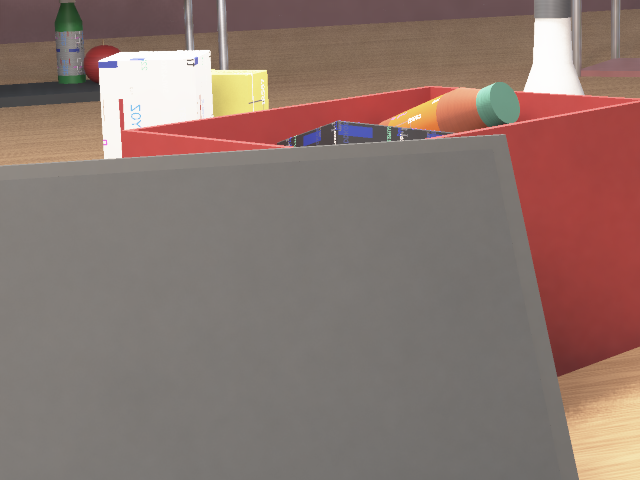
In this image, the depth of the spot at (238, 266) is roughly 0.789 metres.
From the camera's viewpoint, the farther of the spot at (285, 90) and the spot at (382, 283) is the spot at (285, 90).
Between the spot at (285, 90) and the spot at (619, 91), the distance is 0.607 metres.
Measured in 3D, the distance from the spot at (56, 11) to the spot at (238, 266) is 3.778 metres.
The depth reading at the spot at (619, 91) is 2.696 metres.
